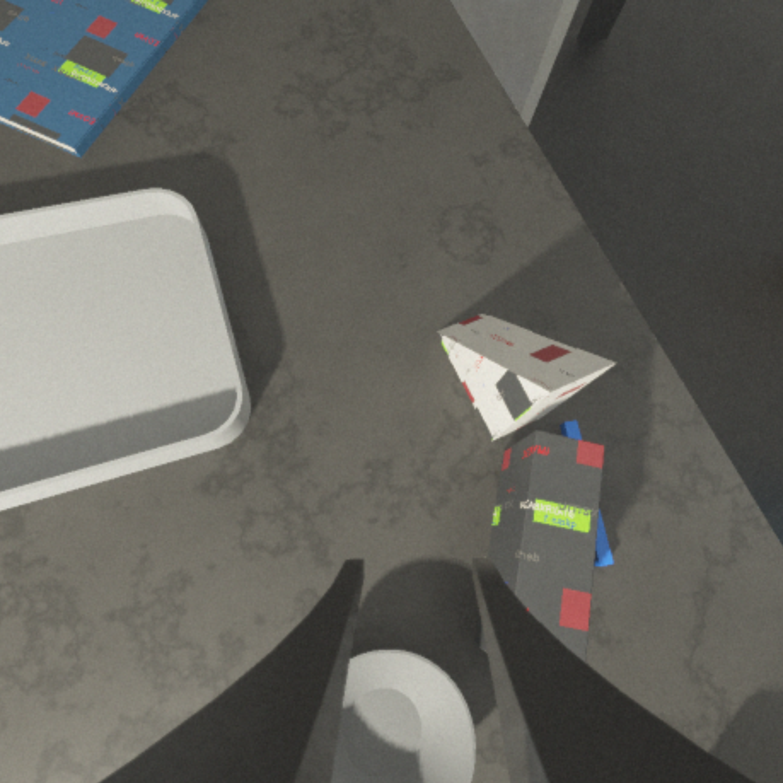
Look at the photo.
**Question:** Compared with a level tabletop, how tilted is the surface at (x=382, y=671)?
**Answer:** Around 48 degrees.

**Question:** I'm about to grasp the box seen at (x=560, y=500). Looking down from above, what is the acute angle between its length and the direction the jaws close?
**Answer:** Around 78 degrees.

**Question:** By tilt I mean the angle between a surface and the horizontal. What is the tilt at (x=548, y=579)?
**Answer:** Around 0 degrees.

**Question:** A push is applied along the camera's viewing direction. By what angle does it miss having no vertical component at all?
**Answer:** Around 72 degrees.

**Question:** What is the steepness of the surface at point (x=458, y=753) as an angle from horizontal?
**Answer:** Around 52 degrees.

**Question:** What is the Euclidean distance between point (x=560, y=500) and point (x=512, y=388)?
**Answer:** Around 77 mm.

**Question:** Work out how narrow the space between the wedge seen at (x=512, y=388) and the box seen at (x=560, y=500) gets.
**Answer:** Around 12 mm.

